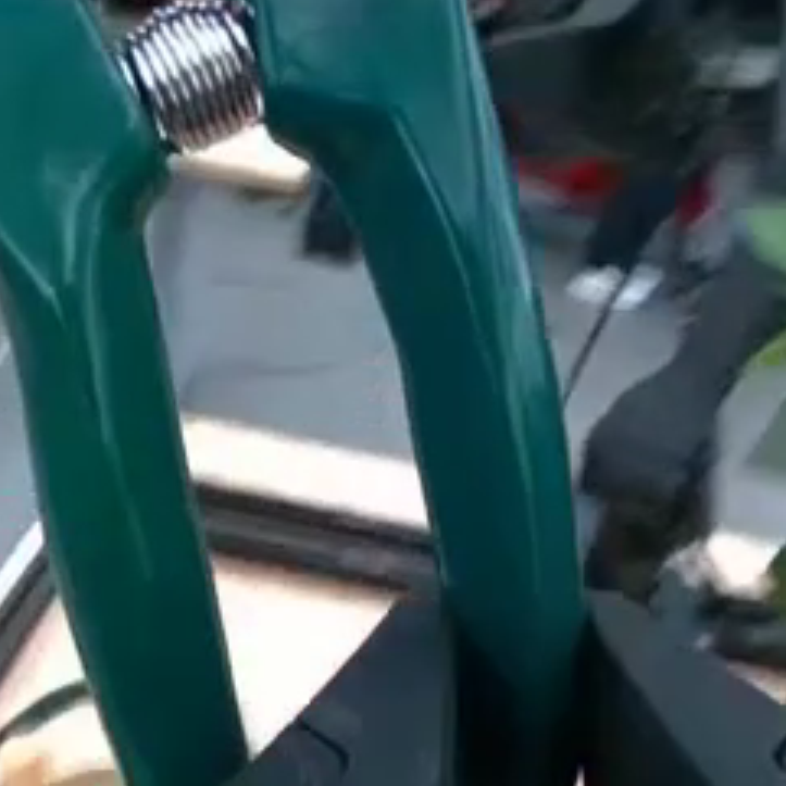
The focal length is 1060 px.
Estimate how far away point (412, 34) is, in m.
0.085
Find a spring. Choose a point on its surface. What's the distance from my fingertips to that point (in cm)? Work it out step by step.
Where the fingertips would meet: pixel (520, 650), depth ≈ 11.0 cm
Spring: pixel (187, 53), depth ≈ 8.8 cm
Forward = object depth − fingertip depth = 8.8 − 11.0 = -2.2 cm
Right of the fingertips ≈ -3.0 cm
Down from the fingertips ≈ -5.3 cm
Straight-line distance = √(forward² + right² + down²) = √((-2.2)² + (-3.0)² + (-5.3)²) = 6.5 cm
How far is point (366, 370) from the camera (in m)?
3.134
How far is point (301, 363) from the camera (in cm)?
305.1
